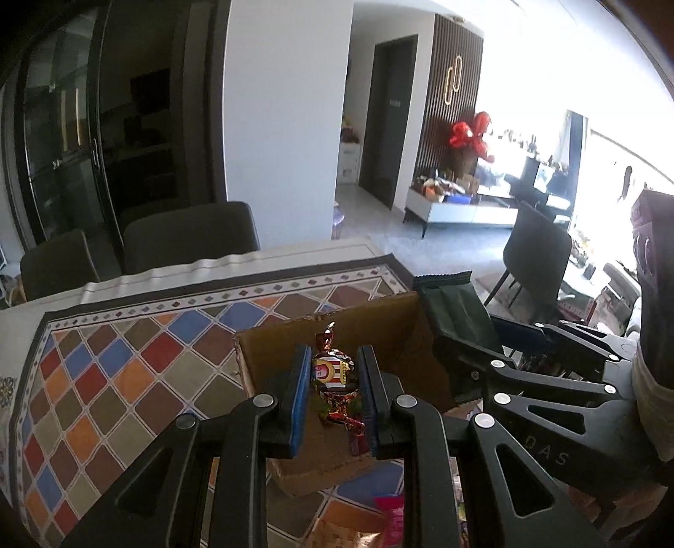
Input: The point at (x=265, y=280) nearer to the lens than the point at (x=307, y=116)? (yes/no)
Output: yes
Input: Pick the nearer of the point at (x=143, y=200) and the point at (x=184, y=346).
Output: the point at (x=184, y=346)
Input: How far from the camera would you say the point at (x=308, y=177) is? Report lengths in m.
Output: 1.30m
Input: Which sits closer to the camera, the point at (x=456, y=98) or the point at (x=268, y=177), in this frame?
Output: the point at (x=268, y=177)
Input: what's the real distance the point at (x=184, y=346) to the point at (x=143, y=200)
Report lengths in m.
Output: 3.13m
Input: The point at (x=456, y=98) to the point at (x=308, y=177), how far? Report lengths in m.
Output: 1.91m
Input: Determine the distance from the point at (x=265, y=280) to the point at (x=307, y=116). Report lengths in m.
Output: 0.99m
